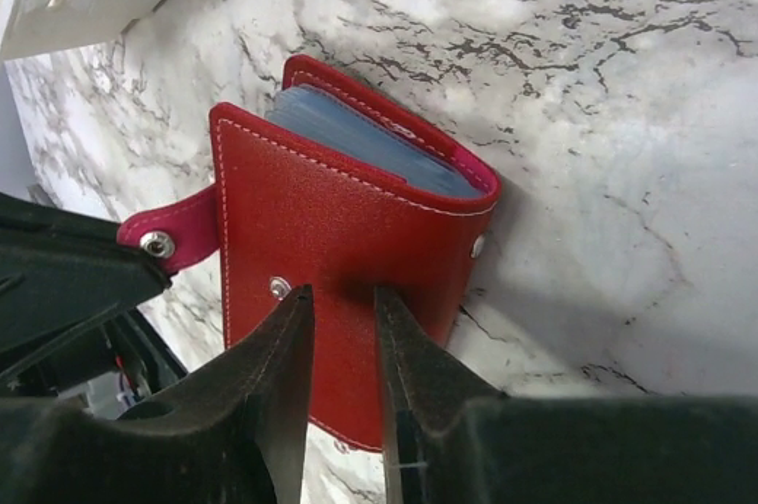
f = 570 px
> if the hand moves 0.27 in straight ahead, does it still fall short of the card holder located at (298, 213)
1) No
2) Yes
2
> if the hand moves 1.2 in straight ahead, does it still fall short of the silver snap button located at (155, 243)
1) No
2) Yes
1
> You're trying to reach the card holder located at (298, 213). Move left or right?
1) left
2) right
1
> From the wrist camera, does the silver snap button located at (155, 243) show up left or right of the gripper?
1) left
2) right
1
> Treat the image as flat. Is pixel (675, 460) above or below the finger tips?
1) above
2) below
2
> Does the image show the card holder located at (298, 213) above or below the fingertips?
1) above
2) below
1
